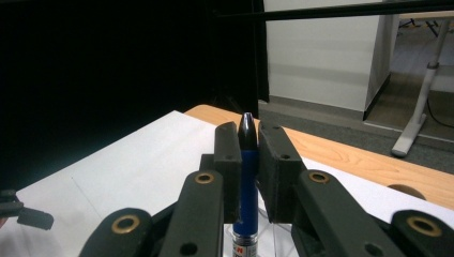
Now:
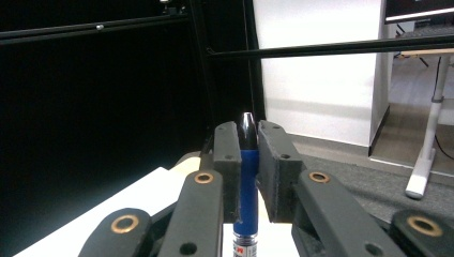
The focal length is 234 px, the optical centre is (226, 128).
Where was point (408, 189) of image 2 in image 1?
[394, 148]
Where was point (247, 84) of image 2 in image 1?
[251, 47]
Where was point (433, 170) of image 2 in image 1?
[420, 133]
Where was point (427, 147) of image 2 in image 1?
[418, 112]
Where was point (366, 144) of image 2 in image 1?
[362, 108]
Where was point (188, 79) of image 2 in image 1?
[195, 42]
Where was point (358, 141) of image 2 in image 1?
[354, 106]
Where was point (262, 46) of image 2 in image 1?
[267, 8]
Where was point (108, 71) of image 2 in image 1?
[120, 30]
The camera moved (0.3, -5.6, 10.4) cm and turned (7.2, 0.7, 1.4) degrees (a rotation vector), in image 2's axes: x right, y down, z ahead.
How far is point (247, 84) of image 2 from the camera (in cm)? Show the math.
Match in image 1: (251, 47)
Lens distortion: small
With the camera's turn undone = (251, 47) rotated by (-7.2, -0.7, -1.4) degrees = (246, 78)
Disparity in y = 78 − 84 = -6 px, too small to triangulate
Estimated depth ≈ 128.6 cm
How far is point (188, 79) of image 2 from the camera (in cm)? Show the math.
Match in image 1: (195, 42)
Lens distortion: small
With the camera's turn undone = (195, 42) rotated by (-7.2, -0.7, -1.4) degrees = (192, 75)
Disparity in x = 192 − 188 = 4 px, too small to triangulate
Estimated depth ≈ 139.6 cm
